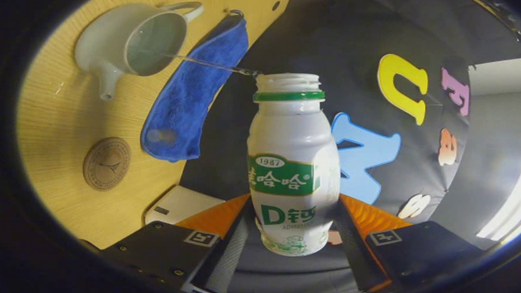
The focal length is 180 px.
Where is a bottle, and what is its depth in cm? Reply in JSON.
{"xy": [292, 149], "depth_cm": 9.1}
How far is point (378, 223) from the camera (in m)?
0.083
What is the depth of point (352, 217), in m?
0.097
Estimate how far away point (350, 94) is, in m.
0.521
